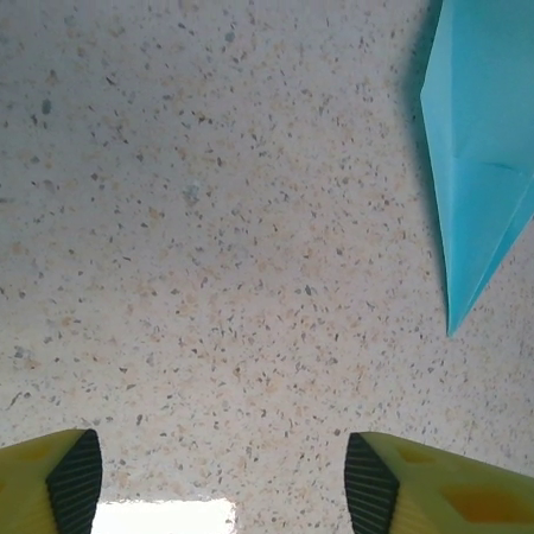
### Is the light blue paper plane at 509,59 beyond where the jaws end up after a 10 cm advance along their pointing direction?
Yes.

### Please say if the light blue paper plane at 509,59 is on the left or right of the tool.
Right, that's it.

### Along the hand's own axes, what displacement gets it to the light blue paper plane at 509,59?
Shift 14.9 cm right, 6.9 cm up and 20.3 cm forward.

